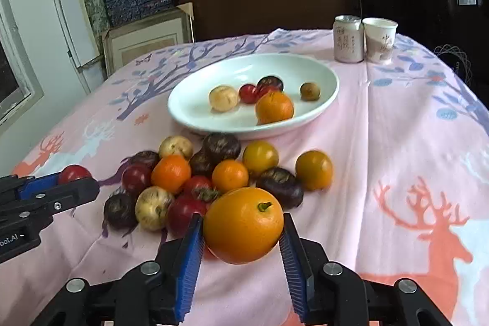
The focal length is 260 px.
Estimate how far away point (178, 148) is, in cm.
28.8
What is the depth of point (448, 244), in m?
0.16
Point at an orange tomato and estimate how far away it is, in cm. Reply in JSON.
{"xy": [243, 224], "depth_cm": 10.2}
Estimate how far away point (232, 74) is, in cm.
45.6
